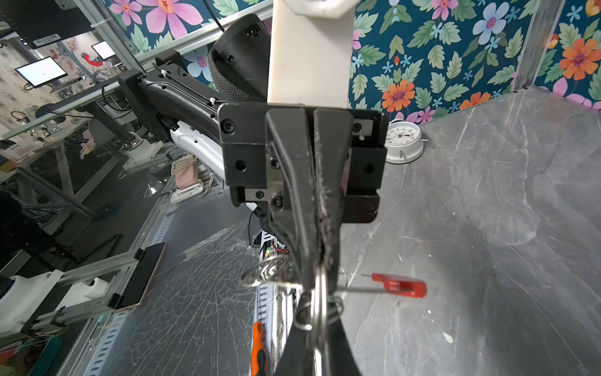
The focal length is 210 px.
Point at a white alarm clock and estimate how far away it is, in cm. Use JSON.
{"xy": [403, 144], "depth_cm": 54.5}
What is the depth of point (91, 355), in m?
0.459
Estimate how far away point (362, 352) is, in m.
0.326
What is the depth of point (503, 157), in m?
0.482
